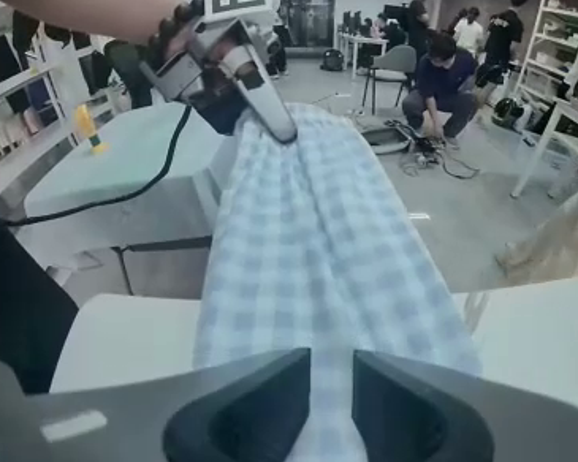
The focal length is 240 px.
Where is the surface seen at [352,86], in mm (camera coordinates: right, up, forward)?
(914, 2284, 3299)

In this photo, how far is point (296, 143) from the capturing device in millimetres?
230

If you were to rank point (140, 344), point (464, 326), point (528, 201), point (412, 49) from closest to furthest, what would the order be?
point (464, 326), point (140, 344), point (528, 201), point (412, 49)

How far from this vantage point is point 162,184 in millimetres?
481

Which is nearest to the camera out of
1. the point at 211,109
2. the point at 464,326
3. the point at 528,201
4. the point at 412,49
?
the point at 464,326

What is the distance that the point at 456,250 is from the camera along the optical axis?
1.040m

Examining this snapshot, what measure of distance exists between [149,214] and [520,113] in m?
4.063

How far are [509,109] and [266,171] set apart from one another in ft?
12.643

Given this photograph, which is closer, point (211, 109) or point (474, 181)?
point (211, 109)

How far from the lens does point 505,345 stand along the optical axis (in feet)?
0.347

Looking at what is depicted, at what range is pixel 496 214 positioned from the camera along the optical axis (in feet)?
3.914

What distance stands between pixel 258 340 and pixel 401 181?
5.353ft

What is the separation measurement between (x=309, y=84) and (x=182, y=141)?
3.554m

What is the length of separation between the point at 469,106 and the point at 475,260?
1.397m

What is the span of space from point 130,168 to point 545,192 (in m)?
2.671

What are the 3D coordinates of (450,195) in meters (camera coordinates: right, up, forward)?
(1.076, 0.249, 1.359)

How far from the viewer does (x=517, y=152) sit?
1786mm

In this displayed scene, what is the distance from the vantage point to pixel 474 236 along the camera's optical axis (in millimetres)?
1089

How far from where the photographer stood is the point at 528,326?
4.32 inches

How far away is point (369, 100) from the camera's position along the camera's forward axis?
2.762m

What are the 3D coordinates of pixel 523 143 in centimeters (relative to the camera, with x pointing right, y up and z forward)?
(228.0, 91.4, 158.6)

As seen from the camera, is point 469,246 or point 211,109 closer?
point 211,109

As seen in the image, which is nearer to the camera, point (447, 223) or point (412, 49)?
point (447, 223)
